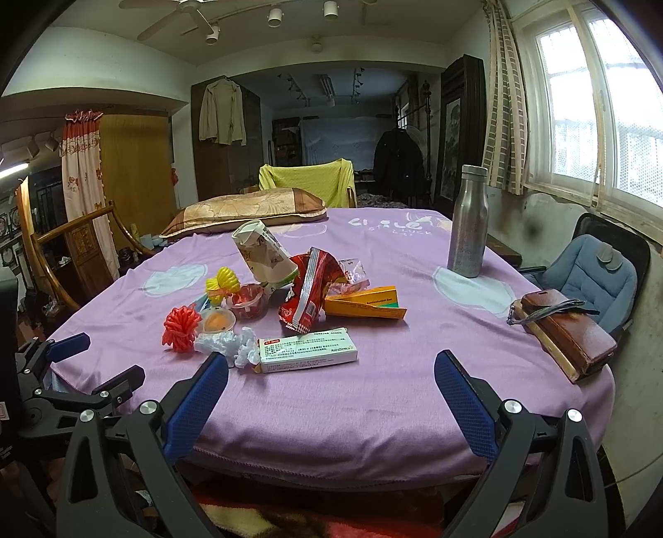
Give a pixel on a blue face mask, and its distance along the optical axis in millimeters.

This image doesn't seem to have a blue face mask in it.

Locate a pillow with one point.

(x=245, y=211)

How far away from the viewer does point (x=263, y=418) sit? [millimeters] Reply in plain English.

The distance between the lens and point (x=263, y=418) is 194mm.

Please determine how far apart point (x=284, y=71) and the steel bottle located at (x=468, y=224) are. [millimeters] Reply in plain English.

As the crow flies, point (x=284, y=71) to the steel bottle located at (x=468, y=224) is 2859mm.

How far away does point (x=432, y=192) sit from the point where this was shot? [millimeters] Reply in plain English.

The camera is separated from point (x=432, y=192) by 2352mm.

